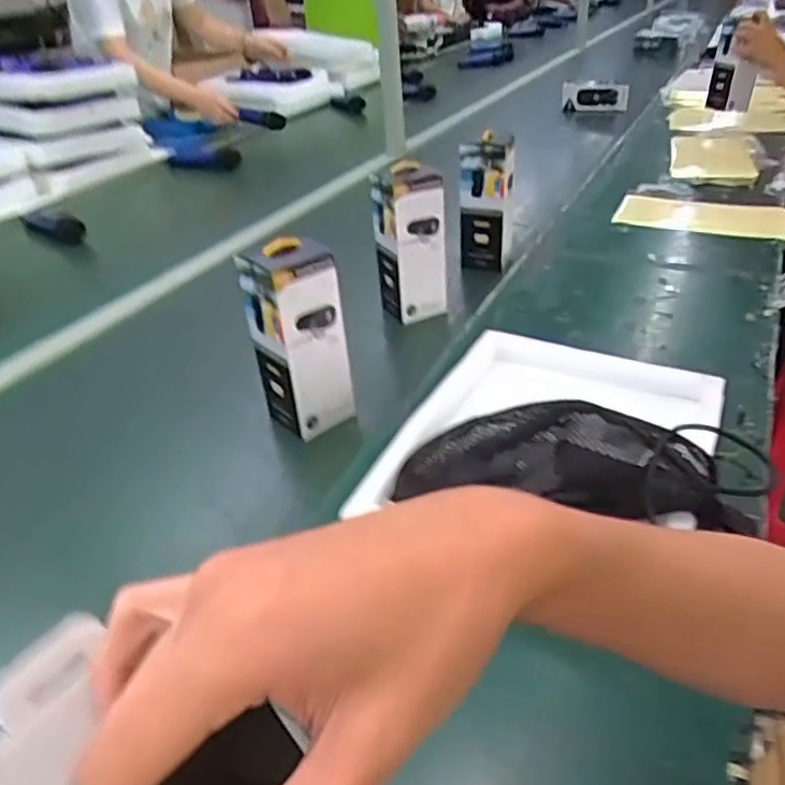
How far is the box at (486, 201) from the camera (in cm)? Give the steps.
Endpoints: (487, 130), (486, 271)
Actual size ≈ 22.0 cm
Size in pixels = √((487 − 486)² + (271 − 130)²) = 141 px
Focal length ≈ 690 px
Distance from the camera = focal length × actual size ÷ size in pixels = 690 × 22.0 ÷ 141 = 107.7 cm
